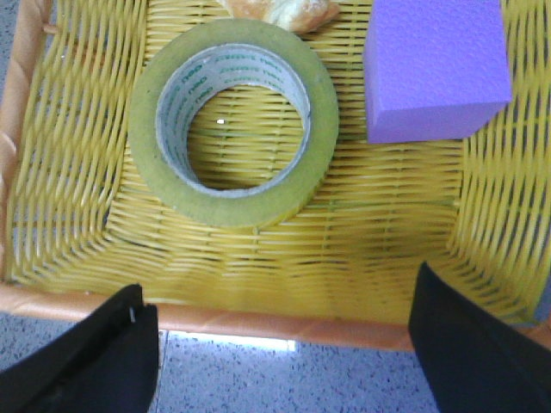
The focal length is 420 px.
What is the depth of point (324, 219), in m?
0.260
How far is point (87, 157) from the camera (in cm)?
25.4
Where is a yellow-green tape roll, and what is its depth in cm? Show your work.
Location: (220, 55)
Endpoints: (130, 123), (337, 123)
Size in the image = 337 − 130 = 207 px
True size ≈ 10.9 cm
Distance = focal length × true size / size in the image = 420 × 10.9 / 207 = 22.1 cm
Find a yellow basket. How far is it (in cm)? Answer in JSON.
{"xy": [325, 275], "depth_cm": 24.0}
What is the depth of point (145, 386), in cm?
10.8
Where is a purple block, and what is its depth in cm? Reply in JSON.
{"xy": [436, 66], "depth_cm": 20.5}
